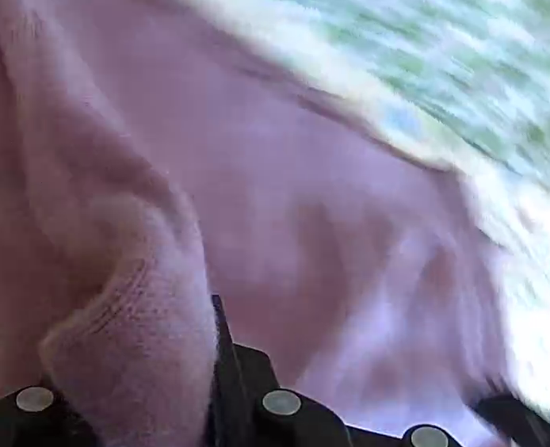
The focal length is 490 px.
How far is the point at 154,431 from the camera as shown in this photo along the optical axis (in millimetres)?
78

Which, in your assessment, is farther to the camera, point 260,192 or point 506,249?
point 506,249

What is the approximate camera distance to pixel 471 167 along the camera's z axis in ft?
1.754

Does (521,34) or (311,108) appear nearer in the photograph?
(311,108)

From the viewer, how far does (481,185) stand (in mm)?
535

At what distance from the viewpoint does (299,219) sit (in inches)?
10.28

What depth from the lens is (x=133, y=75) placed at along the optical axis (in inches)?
9.42

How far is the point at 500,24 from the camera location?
17.76 inches

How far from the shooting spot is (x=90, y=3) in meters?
0.231

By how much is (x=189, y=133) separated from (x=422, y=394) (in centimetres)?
21.2

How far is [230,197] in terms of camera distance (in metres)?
0.247

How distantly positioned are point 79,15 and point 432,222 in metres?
0.280

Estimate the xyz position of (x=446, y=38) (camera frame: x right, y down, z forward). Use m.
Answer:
(0.185, -0.182, 0.460)

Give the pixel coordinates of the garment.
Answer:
(138, 332)

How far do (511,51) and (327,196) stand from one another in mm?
355

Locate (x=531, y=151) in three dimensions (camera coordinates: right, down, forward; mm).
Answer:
(342, -83, 576)

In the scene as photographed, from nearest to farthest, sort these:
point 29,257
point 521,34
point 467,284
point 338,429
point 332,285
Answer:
point 338,429 < point 29,257 < point 332,285 < point 467,284 < point 521,34

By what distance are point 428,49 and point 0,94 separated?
42.1cm
